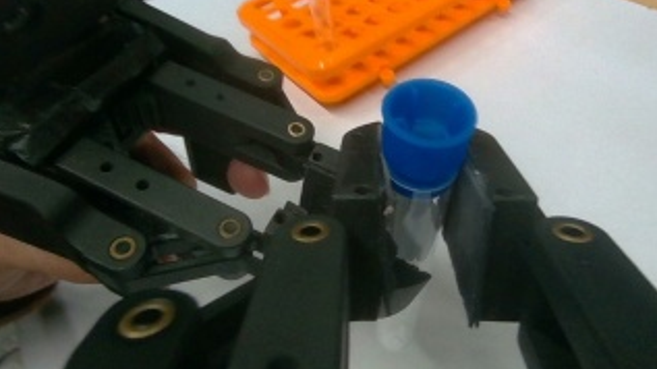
<question>Looking at this photo, what's the depth of the blue cap at column 430, row 115? No need to be exact.</question>
<answer>About 9 centimetres.</answer>
<question>is the blue cap at column 430, row 115 thinner than 3 centimetres across
Yes or no?</question>
<answer>Yes.</answer>
